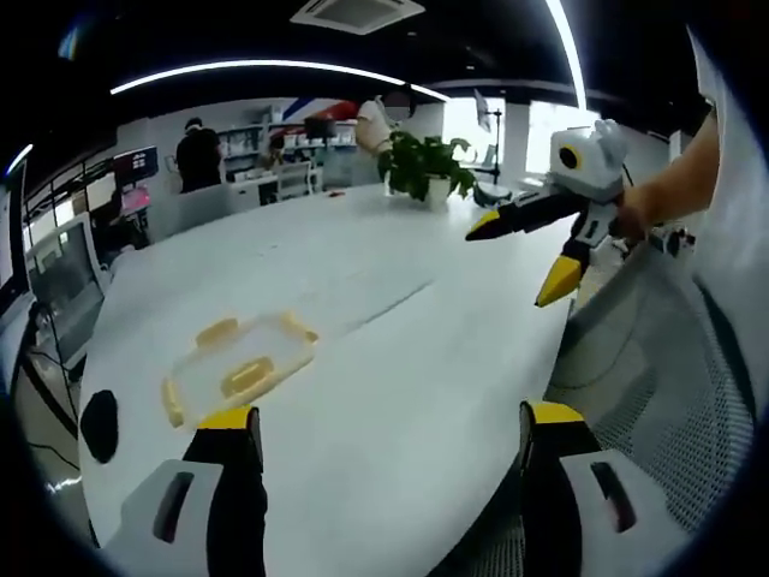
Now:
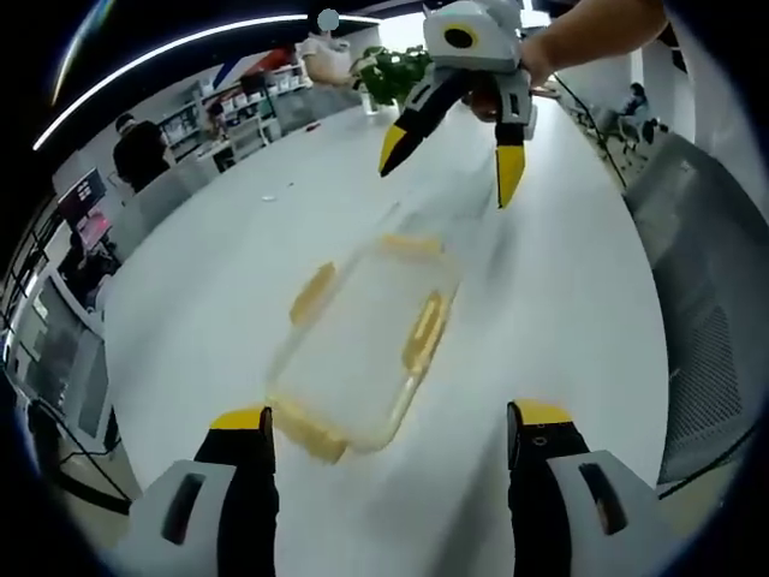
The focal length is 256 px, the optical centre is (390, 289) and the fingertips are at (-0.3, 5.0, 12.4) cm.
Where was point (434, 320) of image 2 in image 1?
[258, 376]
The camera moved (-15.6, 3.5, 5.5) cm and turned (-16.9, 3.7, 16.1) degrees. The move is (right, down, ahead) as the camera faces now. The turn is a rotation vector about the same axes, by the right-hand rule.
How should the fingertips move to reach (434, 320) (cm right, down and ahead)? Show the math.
Match in image 1: (258, 376)
Lens distortion: too large to triangulate
Estimated depth ≈ 16.9 cm
Right of the camera = (x − centre x) × depth ÷ focal length = (434 − 390) × 16.9 ÷ 256 = 2.9 cm
Down from the camera = (y − centre y) × depth ÷ focal length = (320 − 289) × 16.9 ÷ 256 = 2.0 cm
From the fingertips = (right, down, depth) − fingertips = (2.9, 2.0, 16.9) − (-0.3, 5.0, 12.4) = (3.2, -3.0, 4.5) cm
Between the fingers? no
